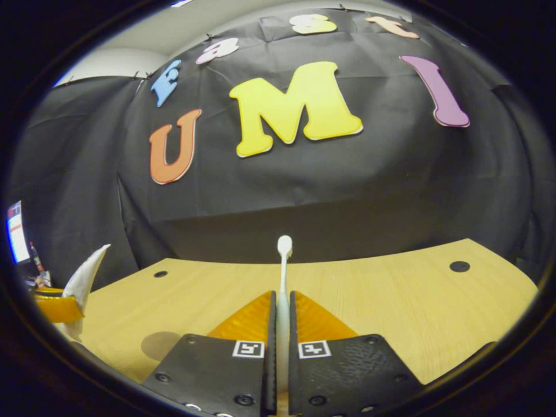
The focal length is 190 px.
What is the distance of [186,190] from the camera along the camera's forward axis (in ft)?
1.94

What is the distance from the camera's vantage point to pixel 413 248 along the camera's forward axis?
388 millimetres

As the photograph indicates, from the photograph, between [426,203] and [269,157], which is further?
[269,157]

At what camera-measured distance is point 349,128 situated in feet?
1.31

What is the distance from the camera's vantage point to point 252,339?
0.240ft

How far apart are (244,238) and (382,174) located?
42.1cm

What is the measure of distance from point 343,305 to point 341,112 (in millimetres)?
494

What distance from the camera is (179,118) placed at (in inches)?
23.97

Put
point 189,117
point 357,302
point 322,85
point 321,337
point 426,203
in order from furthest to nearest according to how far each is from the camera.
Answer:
point 189,117, point 322,85, point 426,203, point 357,302, point 321,337

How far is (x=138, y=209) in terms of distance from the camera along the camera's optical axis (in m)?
0.70

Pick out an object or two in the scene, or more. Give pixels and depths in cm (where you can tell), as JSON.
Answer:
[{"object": "toothbrush", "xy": [284, 278]}, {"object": "desk", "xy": [402, 301], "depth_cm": 22.2}, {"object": "coaster", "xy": [160, 345]}]

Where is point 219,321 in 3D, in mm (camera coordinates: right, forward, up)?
(-109, 268, -232)

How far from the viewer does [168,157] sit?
628 millimetres

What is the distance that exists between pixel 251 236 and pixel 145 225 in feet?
1.89

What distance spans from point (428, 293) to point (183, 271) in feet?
2.16

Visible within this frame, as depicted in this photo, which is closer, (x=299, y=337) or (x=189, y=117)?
(x=299, y=337)

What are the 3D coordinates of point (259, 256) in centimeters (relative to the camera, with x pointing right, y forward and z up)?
(-5.6, 52.8, -16.1)

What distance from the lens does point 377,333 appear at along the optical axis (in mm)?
175
